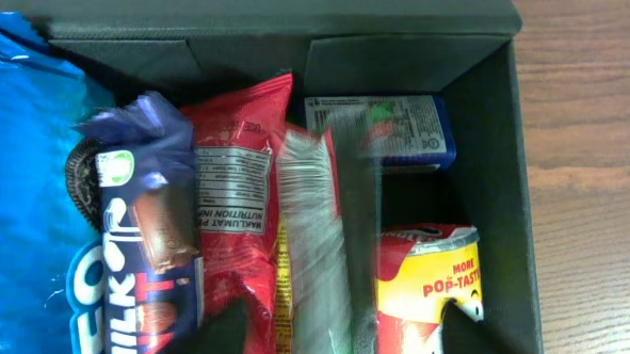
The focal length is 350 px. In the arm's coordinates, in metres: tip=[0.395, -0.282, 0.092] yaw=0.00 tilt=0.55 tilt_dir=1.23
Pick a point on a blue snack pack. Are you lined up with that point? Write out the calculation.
Blue snack pack: pixel (142, 132)
Where the gripper would land: (320, 289)
Error right in the picture ≈ -0.058 m
Error up in the picture ≈ 0.052 m
Picture right, in the arm's axes = (cos(yaw), sin(yaw)) = (cos(0.00), sin(0.00)) = (1.000, 0.000)
Picture up, in the arm's axes = (-sin(yaw), cos(yaw)) = (0.000, 1.000)
Move = error right · picture right + error up · picture up = -0.058 · (1.000, 0.000) + 0.052 · (0.000, 1.000) = (-0.058, 0.052) m
Target = tip + move = (0.395, -0.282) + (-0.058, 0.052) = (0.337, -0.230) m
Distance to move = √((-0.058)² + 0.052²) = 0.078 m
Lined up (within 0.02 m)? 0.078 ≥ 0.02, so no
